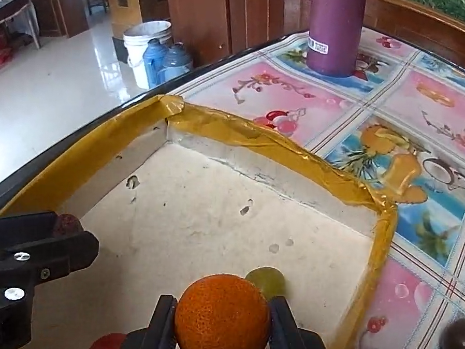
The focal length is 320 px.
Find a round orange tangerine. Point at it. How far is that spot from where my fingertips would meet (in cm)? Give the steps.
Where the fingertips would meet: pixel (221, 309), depth ≈ 12.9 cm
Round orange tangerine: pixel (223, 322), depth ≈ 9.7 cm
Ahead = object depth - fingertip depth = 9.7 - 12.9 = -3.2 cm
Right of the fingertips ≈ 0.0 cm
Down from the fingertips ≈ -0.5 cm
Straight-line distance = sqrt(ahead^2 + right^2 + down^2) = sqrt((-3.2)^2 + 0.0^2 + (-0.5)^2) = 3.2 cm
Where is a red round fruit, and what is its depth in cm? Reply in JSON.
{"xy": [104, 347], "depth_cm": 13.3}
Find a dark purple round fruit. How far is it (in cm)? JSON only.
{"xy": [461, 339], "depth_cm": 12.6}
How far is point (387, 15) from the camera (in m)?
0.838
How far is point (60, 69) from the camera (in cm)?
223.6
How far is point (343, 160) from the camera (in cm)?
23.8
